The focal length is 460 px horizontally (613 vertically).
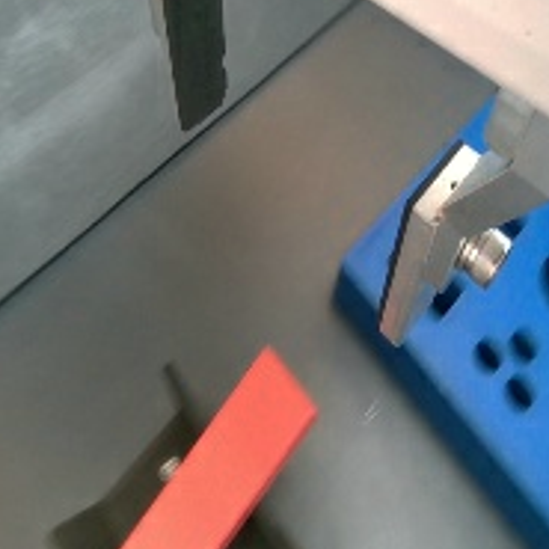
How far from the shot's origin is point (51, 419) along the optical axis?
0.343 m

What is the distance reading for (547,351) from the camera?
1.057 ft

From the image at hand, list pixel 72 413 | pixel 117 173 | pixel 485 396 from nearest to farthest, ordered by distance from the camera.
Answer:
pixel 485 396 < pixel 72 413 < pixel 117 173

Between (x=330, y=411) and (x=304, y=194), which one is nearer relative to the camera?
(x=330, y=411)

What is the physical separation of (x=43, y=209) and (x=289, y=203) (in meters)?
0.210

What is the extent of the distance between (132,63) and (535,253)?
13.83 inches

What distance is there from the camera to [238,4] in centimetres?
45.3

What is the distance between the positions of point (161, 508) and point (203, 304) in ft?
0.492

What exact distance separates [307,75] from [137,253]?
0.734 feet

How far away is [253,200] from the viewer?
0.423 meters

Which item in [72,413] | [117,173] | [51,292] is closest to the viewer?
[72,413]

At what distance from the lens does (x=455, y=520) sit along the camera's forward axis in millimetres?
327

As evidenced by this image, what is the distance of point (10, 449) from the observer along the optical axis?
13.15 inches

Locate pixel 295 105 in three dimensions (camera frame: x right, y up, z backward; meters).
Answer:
(0.021, 0.127, -0.467)

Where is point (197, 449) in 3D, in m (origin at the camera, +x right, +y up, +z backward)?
(-0.044, -0.074, -0.260)

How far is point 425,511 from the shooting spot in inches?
12.93

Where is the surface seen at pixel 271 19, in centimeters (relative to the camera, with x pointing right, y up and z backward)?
(-0.3, 19.5, -47.2)

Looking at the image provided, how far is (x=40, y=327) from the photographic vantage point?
0.370 m

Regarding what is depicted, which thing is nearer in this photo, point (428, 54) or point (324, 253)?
point (324, 253)

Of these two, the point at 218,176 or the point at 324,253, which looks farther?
the point at 218,176

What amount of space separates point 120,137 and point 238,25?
146mm

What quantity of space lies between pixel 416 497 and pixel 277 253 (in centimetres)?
18.2

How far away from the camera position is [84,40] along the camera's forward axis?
0.385 metres
